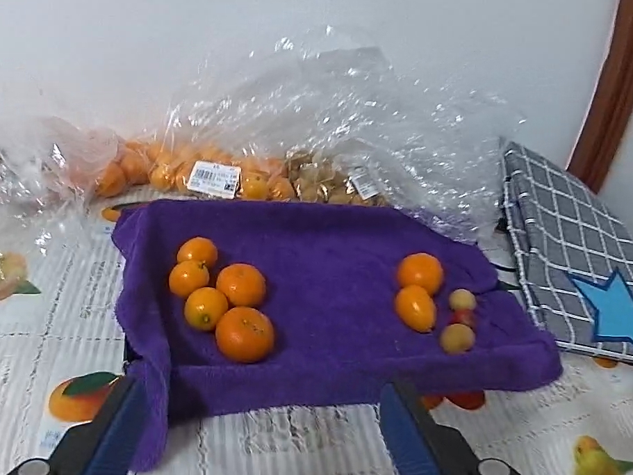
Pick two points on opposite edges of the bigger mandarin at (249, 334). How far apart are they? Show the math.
Actual size: about 4.1 cm
Edge pixels: (215, 334), (274, 334)
Size in the image = 274 - 215 = 59 px
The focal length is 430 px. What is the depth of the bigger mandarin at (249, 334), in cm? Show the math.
Depth = focal length * actual size / size in the image = 430 * 4.1 / 59 = 29.9 cm
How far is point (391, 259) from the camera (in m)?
0.421
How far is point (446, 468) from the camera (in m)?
0.074
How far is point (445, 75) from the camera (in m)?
0.521
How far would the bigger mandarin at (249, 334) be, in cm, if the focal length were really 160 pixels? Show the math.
Depth = focal length * actual size / size in the image = 160 * 4.1 / 59 = 11.1 cm
